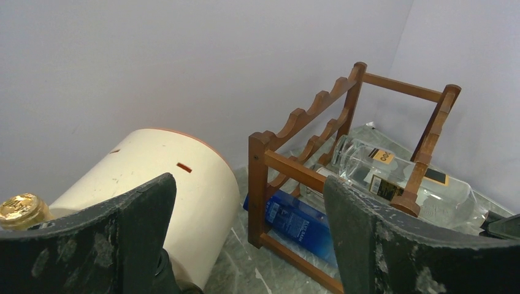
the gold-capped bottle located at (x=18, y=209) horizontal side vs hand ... Left
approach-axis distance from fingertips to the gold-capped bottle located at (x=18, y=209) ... 0.4 inches
